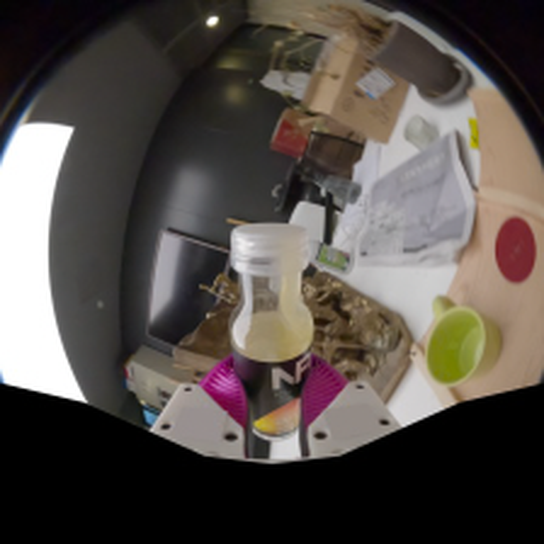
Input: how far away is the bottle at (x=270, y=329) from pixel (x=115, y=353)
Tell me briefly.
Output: About 368 cm.
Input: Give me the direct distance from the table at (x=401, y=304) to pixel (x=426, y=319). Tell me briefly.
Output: About 8 cm.
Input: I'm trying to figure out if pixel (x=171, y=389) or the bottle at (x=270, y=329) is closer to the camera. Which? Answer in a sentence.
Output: The bottle at (x=270, y=329) is closest.
